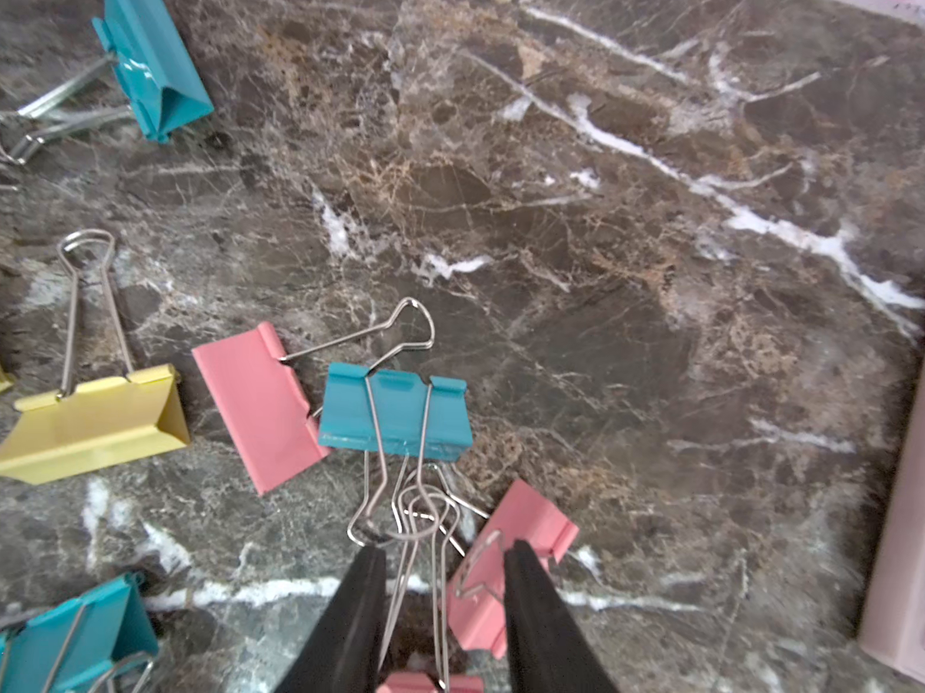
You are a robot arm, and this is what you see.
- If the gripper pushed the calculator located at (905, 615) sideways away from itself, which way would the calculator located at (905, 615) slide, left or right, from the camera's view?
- Right
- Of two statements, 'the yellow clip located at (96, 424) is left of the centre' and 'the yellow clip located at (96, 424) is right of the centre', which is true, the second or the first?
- The first
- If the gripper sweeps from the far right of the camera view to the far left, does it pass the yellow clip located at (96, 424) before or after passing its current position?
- After
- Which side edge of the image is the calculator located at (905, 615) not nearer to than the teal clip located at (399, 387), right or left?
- Left
